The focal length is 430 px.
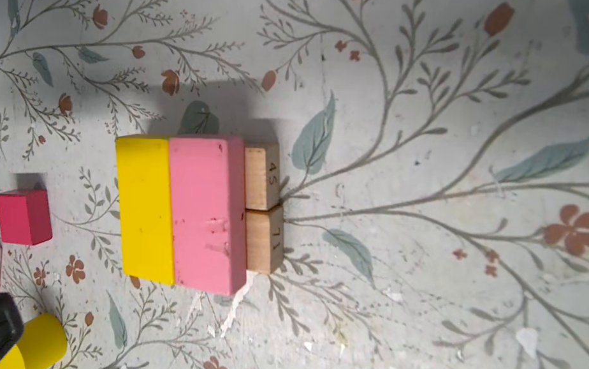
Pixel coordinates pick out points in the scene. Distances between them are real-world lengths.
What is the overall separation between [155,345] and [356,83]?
0.169m

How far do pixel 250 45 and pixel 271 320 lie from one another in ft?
0.385

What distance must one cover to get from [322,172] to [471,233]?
57mm

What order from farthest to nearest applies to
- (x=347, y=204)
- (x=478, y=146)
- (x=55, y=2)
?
(x=55, y=2)
(x=347, y=204)
(x=478, y=146)

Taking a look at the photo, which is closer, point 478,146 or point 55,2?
point 478,146

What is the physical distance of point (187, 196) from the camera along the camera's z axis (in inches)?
6.82

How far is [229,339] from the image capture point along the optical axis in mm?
215

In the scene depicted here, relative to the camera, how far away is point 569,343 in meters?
0.162

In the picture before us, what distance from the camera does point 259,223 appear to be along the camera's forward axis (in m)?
0.180

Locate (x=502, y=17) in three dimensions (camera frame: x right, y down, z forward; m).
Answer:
(0.067, -0.052, 0.150)

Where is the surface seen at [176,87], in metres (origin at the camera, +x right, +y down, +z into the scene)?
(-0.058, -0.045, 0.200)

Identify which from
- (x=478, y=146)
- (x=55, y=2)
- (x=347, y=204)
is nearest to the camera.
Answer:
(x=478, y=146)

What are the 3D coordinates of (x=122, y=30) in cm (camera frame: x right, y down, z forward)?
(-8.9, -7.4, 20.5)

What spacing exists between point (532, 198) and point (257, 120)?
10.4 centimetres

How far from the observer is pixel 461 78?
0.157m

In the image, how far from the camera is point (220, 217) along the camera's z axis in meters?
0.169

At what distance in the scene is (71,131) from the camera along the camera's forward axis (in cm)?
23.1

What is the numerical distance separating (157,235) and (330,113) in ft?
0.290

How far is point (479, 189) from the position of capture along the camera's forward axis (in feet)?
0.532

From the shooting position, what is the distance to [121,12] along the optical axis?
20.4cm

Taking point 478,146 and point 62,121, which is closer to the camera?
point 478,146

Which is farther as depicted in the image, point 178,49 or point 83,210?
point 83,210

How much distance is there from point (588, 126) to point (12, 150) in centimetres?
29.2
